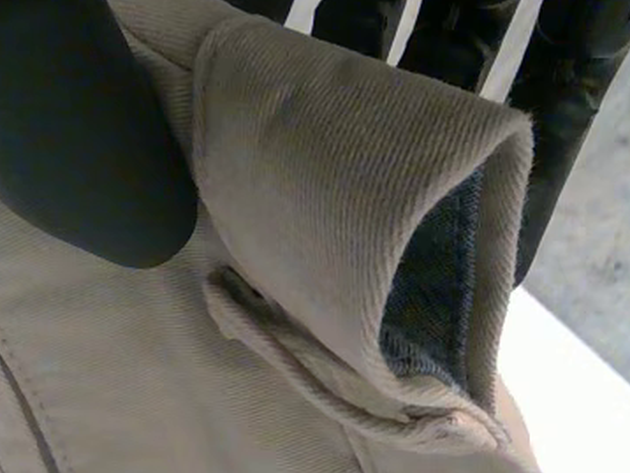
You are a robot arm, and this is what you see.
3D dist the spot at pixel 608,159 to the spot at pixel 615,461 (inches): 11
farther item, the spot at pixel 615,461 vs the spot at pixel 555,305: spot at pixel 555,305
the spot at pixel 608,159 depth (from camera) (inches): 27
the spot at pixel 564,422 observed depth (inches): 22
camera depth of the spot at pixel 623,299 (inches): 27
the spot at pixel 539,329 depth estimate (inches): 26
